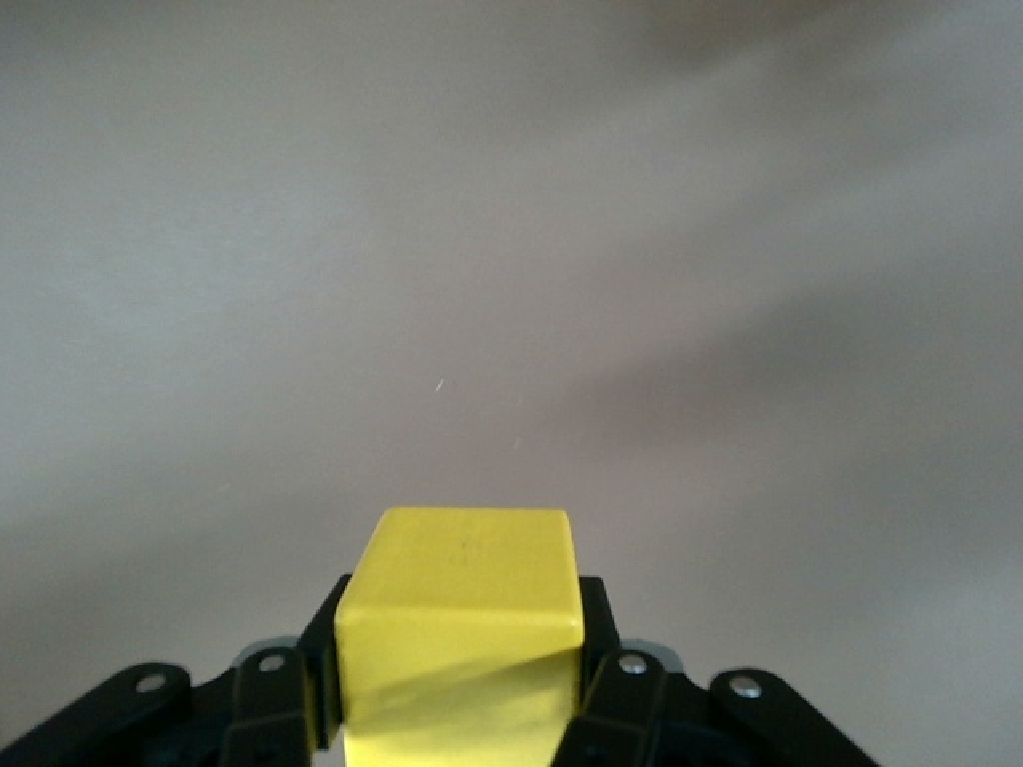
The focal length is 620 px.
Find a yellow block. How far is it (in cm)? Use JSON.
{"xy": [459, 615], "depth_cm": 12.0}
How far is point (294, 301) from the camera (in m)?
0.41
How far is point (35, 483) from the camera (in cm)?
43.2
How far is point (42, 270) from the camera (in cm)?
39.7
